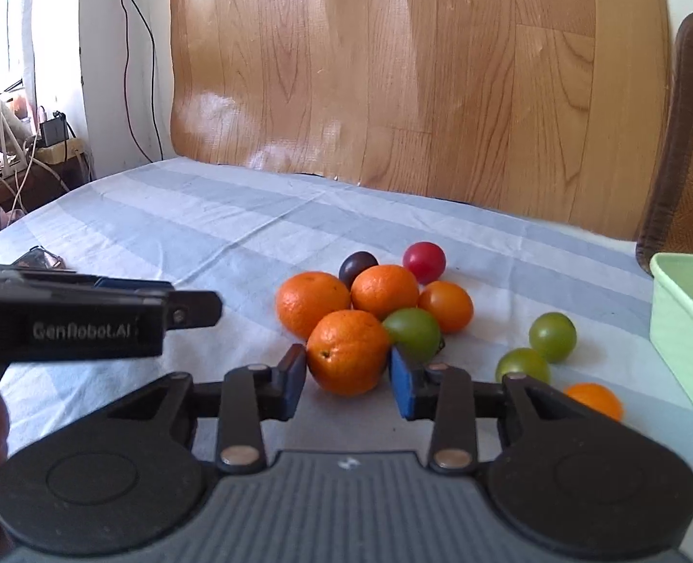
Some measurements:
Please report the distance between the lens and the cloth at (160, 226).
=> 32.3 centimeters
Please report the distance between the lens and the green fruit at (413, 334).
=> 17.2 centimeters
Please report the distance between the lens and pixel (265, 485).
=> 5.0 centimeters
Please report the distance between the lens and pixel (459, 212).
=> 38.3 centimeters
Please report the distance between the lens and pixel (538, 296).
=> 23.6 centimeters
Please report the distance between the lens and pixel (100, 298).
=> 8.4 centimeters
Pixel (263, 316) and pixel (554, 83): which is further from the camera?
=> pixel (554, 83)
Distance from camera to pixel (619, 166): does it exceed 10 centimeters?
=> yes
